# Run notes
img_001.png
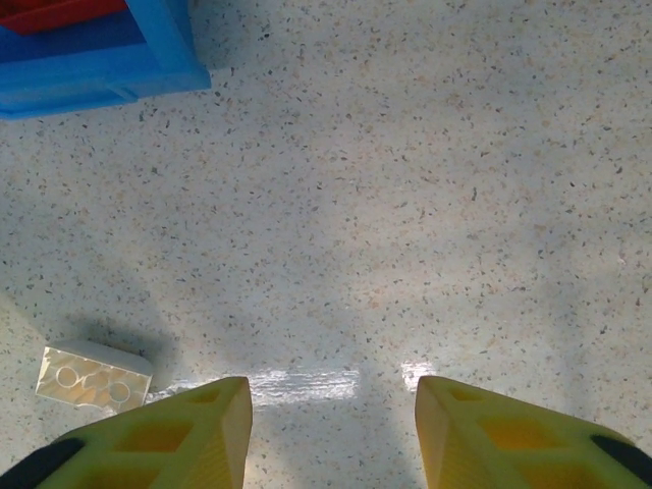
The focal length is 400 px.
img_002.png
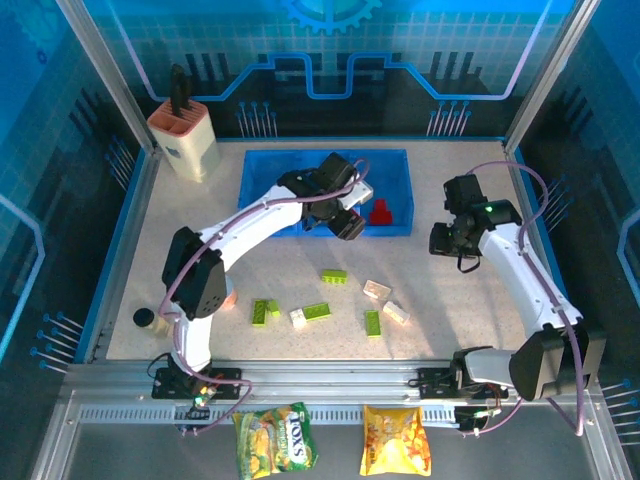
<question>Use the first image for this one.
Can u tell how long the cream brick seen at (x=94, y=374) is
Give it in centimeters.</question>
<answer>6.5 cm</answer>
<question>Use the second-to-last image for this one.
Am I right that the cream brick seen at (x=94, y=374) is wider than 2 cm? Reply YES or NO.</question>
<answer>YES</answer>
